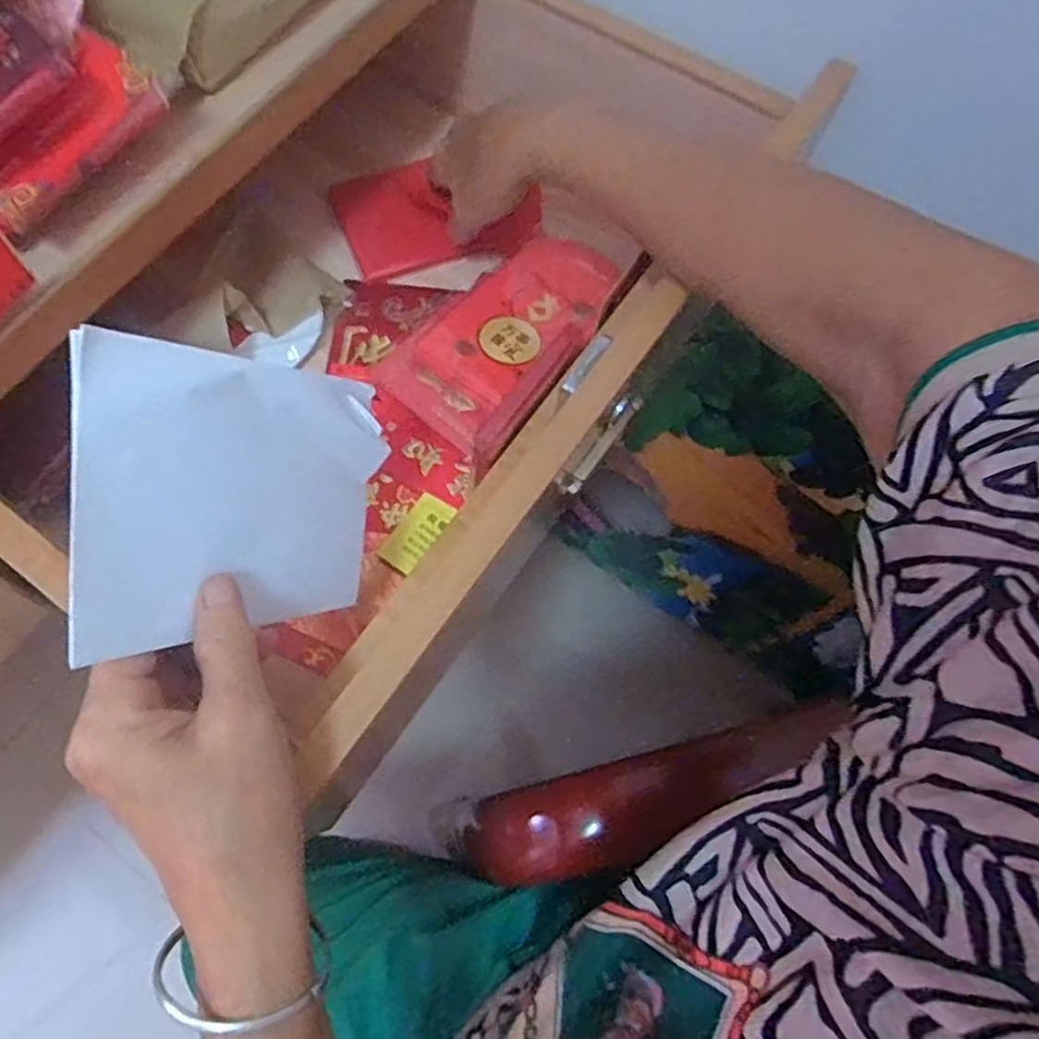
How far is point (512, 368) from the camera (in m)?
0.460
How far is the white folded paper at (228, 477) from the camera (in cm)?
28.0
